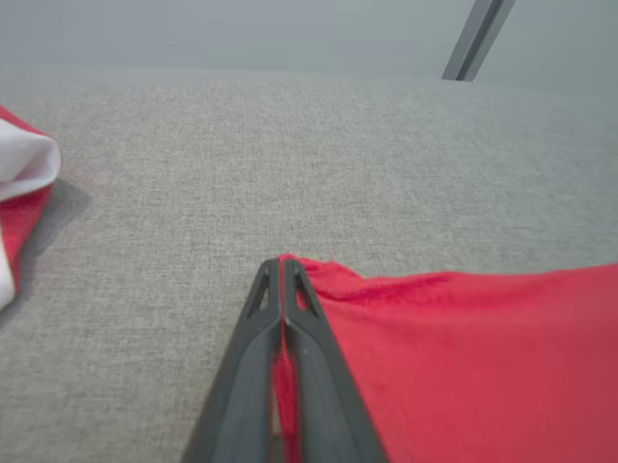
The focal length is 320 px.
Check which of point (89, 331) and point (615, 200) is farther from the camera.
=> For point (89, 331) versus point (615, 200), the deeper object is point (615, 200).
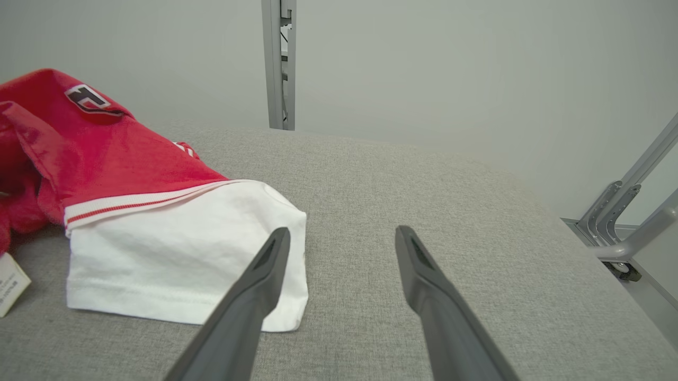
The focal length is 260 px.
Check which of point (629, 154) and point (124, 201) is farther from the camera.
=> For point (629, 154) versus point (124, 201), the deeper object is point (629, 154).
